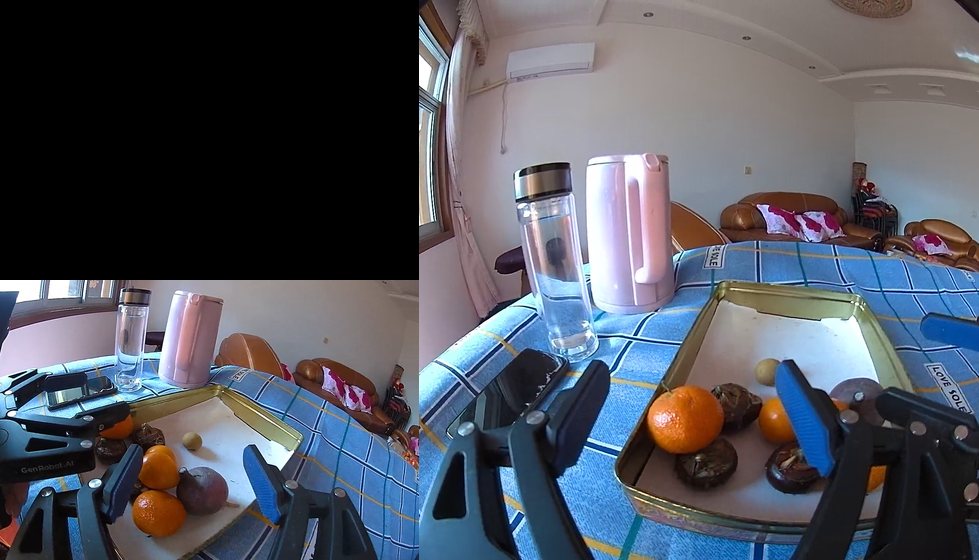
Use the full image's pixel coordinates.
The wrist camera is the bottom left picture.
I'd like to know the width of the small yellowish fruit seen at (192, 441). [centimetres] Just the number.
2.8

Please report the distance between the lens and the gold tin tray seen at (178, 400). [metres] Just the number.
0.305

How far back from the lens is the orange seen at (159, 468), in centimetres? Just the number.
14.9

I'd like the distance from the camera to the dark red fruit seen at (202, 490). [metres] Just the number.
0.143

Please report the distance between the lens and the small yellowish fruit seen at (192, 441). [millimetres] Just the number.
239

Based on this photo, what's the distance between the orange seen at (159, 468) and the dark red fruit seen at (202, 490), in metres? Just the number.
0.042

